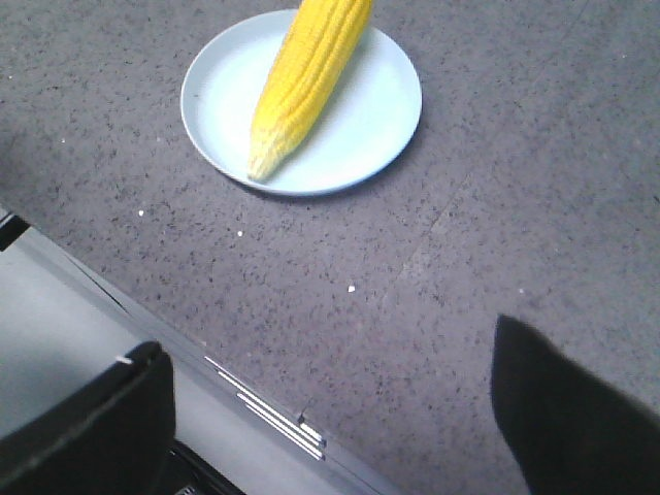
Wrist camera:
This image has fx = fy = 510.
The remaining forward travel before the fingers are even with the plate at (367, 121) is 30.9 centimetres.
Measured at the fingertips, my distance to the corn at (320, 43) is 30.5 centimetres.
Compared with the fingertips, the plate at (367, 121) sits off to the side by 2.7 centimetres right.
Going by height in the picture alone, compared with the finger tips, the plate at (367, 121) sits higher.
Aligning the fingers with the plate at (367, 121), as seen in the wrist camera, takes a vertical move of 1.5 centimetres up.
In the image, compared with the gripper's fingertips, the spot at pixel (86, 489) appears lower.
